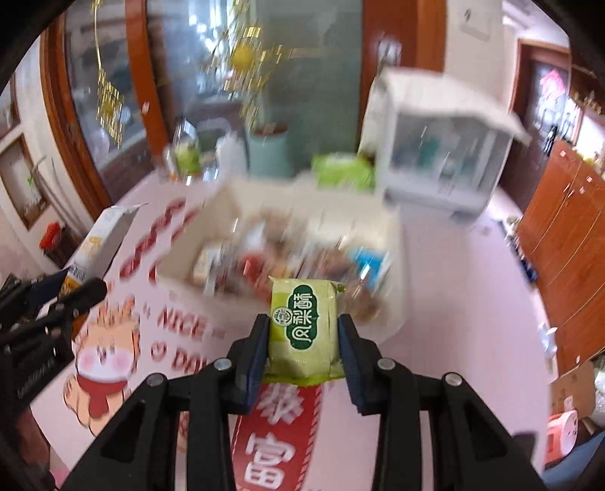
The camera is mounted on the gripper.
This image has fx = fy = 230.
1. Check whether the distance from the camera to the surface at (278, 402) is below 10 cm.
Nope.
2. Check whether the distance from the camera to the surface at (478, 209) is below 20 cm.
Nope.
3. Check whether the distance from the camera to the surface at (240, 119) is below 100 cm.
Yep.
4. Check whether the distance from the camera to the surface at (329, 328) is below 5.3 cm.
Nope.
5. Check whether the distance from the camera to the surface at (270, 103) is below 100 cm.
Yep.
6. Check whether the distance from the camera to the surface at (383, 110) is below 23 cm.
Nope.
